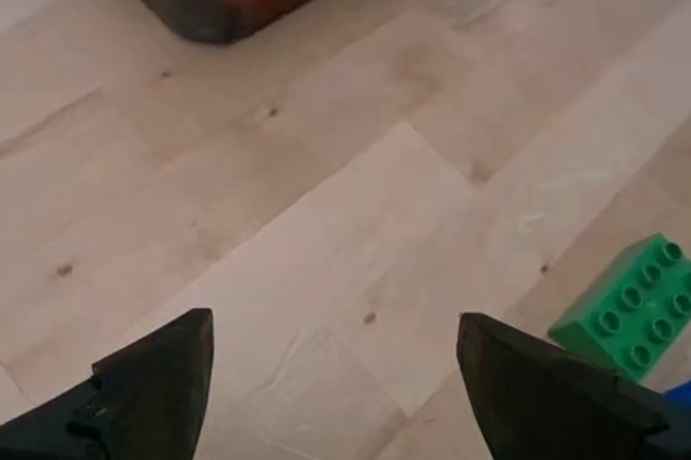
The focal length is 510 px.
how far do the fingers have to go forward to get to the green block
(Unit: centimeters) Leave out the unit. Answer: 8.2
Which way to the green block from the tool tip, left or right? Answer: right
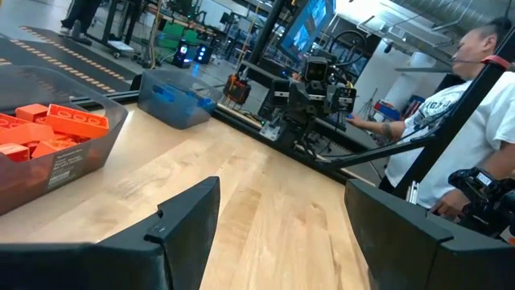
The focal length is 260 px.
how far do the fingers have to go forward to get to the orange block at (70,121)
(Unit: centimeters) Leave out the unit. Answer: 22.2
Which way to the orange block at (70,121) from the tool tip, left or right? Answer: left
